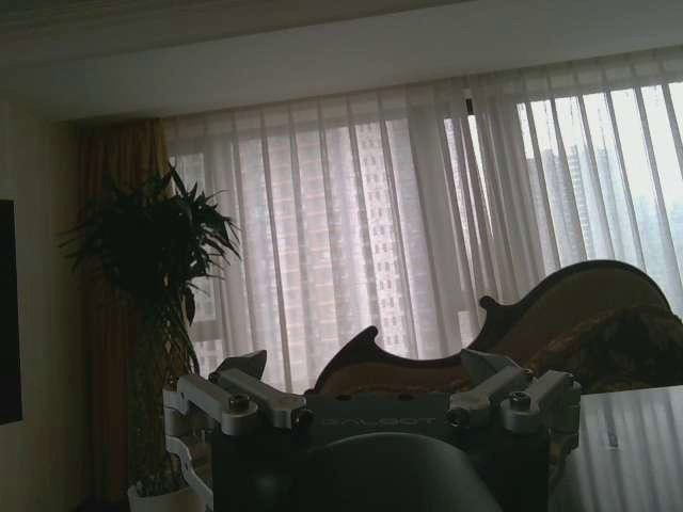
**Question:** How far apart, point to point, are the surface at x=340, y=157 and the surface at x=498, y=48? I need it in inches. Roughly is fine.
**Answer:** 42 inches

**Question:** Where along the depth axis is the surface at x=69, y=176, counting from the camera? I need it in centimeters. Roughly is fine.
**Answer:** 248 centimeters

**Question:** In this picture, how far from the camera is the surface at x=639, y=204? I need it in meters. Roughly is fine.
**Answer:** 2.54 meters

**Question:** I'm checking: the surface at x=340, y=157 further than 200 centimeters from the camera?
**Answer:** Yes

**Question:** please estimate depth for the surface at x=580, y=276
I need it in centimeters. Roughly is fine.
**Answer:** 192 centimeters

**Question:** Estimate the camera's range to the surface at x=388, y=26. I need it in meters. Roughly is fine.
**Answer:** 1.91 meters

